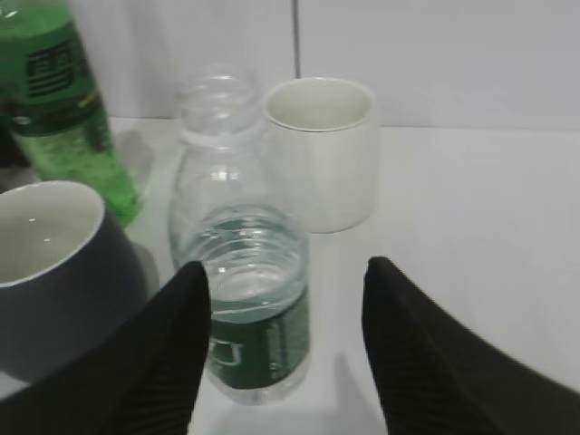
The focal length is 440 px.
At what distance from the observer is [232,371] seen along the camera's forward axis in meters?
0.197

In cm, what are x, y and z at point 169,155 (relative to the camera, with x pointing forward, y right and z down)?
(41.0, -11.3, -4.2)

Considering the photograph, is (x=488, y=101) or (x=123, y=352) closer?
(x=123, y=352)

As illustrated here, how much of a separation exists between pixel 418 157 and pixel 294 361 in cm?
23.4

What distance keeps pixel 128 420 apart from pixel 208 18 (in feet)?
1.251

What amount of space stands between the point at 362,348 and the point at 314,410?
43mm

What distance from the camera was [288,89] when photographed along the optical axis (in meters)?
0.328

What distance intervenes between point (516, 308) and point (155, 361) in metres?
0.245

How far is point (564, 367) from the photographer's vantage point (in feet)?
0.766

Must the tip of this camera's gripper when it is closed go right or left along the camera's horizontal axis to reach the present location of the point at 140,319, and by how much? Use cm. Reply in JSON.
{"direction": "left", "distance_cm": 2.8}

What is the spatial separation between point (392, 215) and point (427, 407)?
0.256 metres

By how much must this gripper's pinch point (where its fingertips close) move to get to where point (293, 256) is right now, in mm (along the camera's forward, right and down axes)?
(60, 2, -3)

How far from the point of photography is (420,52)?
37.9 centimetres

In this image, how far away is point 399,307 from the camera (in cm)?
9.3

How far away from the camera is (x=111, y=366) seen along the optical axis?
0.072 metres

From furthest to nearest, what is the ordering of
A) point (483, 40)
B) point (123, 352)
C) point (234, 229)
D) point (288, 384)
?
point (483, 40) → point (288, 384) → point (234, 229) → point (123, 352)

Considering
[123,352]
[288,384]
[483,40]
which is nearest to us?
[123,352]

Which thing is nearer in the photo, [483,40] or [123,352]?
[123,352]

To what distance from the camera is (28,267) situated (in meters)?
0.252

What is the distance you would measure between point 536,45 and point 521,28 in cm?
2.1

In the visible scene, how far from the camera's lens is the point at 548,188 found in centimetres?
34.2

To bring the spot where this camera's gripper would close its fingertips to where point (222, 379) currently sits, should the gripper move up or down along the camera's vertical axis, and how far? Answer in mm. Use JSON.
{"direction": "down", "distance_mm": 57}

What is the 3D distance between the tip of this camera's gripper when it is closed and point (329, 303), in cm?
15.5

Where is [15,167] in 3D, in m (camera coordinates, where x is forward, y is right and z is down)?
(0.399, -0.245, -0.030)

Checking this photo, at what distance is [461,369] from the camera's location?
7.1 centimetres

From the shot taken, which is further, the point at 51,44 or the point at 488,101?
the point at 488,101

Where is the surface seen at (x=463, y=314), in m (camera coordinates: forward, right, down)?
(0.260, 0.100, 0.066)
